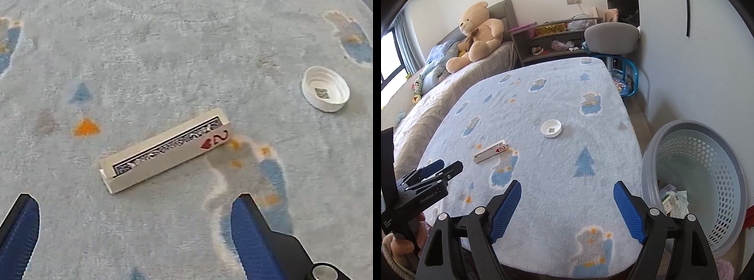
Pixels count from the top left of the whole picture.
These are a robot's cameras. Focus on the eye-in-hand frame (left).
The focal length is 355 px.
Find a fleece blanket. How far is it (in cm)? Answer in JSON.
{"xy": [76, 50], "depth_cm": 26.7}
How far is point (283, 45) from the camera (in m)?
0.286
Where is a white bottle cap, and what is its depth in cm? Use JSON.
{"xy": [326, 89], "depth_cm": 25.3}
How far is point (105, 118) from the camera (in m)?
0.226
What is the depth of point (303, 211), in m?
0.188
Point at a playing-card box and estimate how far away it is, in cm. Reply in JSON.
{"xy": [166, 152], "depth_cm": 19.6}
